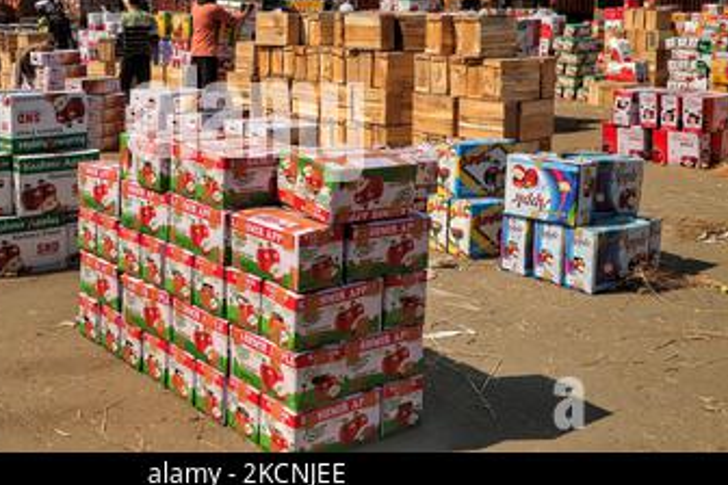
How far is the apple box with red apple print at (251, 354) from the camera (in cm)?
507.0
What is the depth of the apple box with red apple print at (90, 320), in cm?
673.2
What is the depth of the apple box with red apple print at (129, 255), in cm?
615.6
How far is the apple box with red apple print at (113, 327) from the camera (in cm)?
643.4
